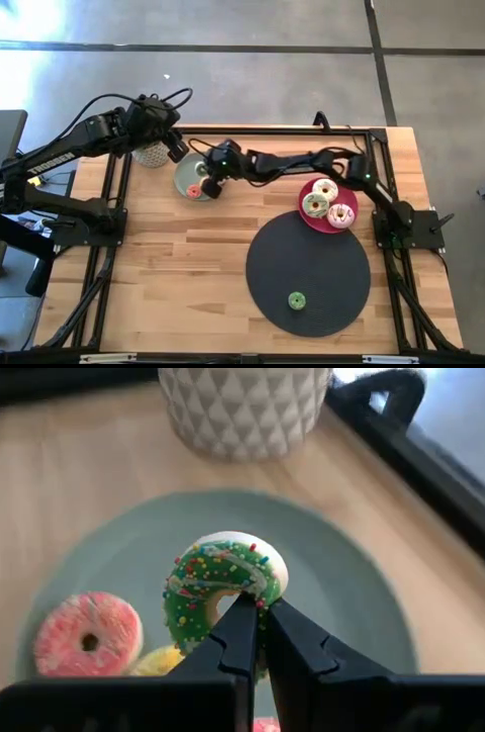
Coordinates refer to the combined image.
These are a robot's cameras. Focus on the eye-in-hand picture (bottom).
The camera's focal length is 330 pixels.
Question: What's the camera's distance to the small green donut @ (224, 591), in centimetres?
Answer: 10.3 centimetres

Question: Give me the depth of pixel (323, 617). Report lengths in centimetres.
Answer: 17.8 centimetres

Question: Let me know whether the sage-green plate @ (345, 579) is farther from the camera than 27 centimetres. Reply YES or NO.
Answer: NO

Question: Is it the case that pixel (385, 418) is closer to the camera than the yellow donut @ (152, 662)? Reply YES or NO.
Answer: NO

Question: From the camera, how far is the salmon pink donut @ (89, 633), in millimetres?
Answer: 148 millimetres

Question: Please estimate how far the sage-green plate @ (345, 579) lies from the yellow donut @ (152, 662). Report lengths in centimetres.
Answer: 11.2 centimetres

